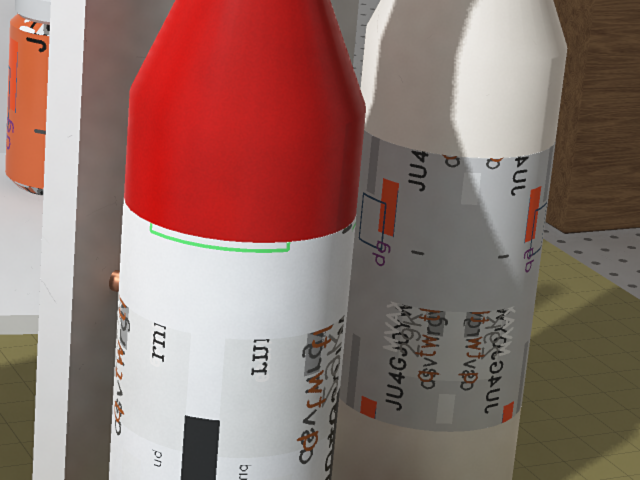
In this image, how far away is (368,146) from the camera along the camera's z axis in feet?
2.389

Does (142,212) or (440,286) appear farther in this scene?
(440,286)

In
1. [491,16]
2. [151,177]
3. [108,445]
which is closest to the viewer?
[151,177]

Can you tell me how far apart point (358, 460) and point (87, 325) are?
123mm

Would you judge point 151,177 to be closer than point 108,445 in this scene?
Yes

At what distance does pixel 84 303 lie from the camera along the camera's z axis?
0.711 m

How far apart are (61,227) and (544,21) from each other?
0.626ft

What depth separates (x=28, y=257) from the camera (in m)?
0.974

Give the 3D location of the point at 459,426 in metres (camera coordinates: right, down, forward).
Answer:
(0.054, 0.072, 0.745)

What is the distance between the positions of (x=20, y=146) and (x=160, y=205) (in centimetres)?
46.8

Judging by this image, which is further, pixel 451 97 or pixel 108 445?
pixel 108 445

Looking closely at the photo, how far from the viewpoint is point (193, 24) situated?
59.6cm

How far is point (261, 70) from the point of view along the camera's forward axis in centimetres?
58.9

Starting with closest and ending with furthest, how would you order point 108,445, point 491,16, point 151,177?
point 151,177 → point 491,16 → point 108,445

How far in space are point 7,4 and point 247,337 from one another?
544 millimetres

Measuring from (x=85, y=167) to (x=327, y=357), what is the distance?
0.122 meters

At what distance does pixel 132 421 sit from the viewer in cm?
63.5

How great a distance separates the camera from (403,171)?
0.716 metres

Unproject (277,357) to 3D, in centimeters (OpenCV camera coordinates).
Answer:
(-1.3, 3.7, 61.6)

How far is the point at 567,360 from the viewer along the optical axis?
3.050 feet

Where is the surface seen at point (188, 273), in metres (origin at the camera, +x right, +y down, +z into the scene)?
(-0.041, 0.010, 0.606)

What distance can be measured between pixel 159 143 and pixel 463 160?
0.149 meters

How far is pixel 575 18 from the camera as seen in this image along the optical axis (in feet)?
10.561
